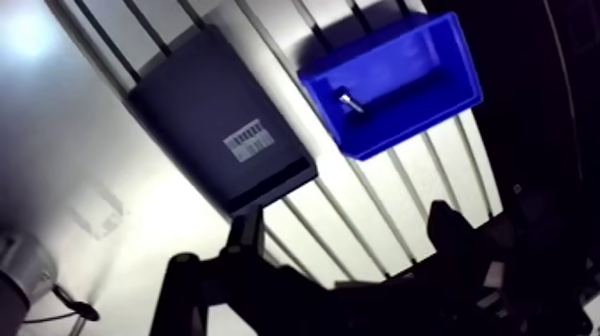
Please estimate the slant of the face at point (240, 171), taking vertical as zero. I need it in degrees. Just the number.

88

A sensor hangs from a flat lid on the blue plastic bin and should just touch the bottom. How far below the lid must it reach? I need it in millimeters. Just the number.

67

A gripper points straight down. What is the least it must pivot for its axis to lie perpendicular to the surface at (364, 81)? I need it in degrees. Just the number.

1

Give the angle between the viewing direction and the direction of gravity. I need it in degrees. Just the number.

29

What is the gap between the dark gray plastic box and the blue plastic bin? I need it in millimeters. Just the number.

36

